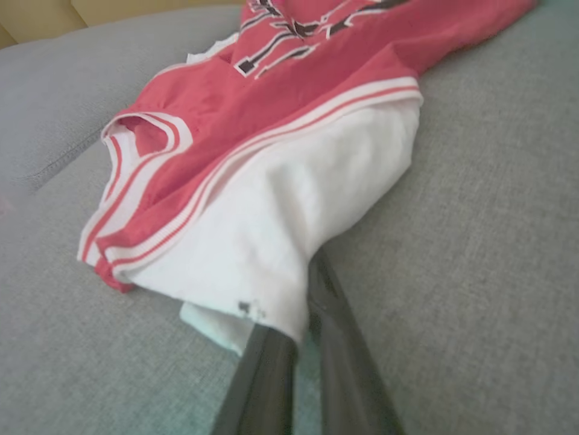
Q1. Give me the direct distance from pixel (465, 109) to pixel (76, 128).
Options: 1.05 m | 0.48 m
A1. 0.48 m

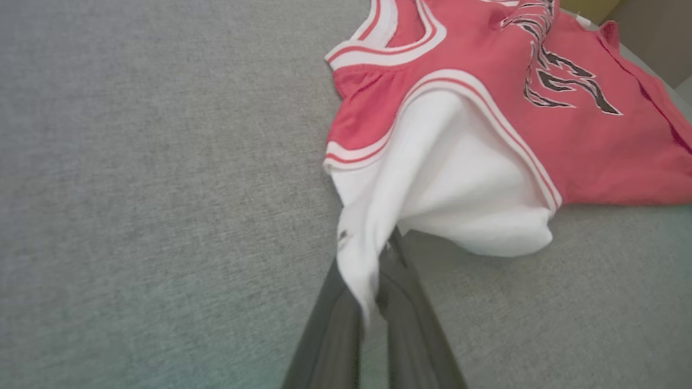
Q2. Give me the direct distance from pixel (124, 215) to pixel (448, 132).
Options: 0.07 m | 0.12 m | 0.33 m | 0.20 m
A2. 0.12 m

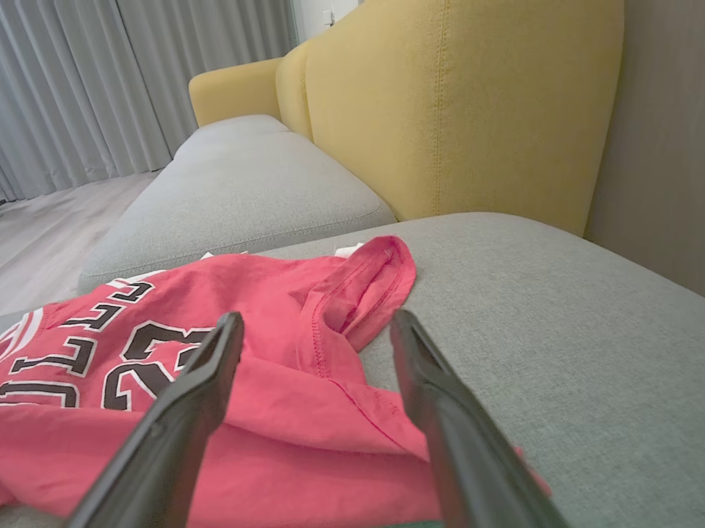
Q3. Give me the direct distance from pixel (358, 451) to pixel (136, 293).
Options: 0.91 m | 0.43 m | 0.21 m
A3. 0.21 m

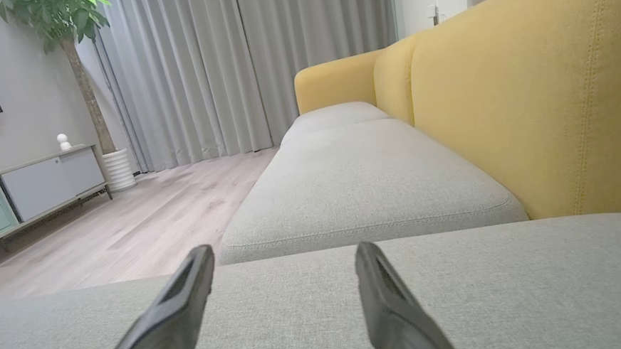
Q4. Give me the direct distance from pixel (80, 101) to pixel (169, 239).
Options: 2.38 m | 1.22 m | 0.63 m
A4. 2.38 m

